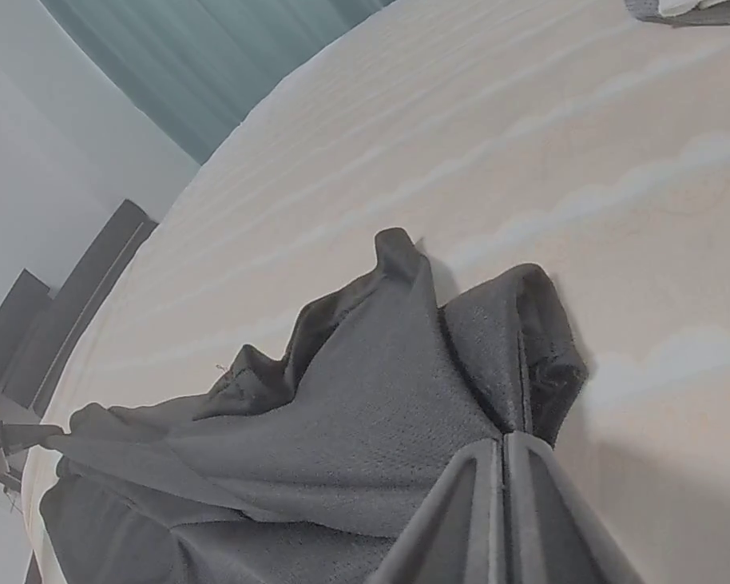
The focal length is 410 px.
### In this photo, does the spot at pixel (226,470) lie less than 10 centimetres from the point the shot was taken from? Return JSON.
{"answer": false}

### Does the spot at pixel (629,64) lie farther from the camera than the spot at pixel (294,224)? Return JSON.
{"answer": false}

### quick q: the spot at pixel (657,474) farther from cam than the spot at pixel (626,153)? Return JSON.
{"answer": false}

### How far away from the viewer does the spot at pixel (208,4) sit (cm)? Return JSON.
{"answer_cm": 160.1}

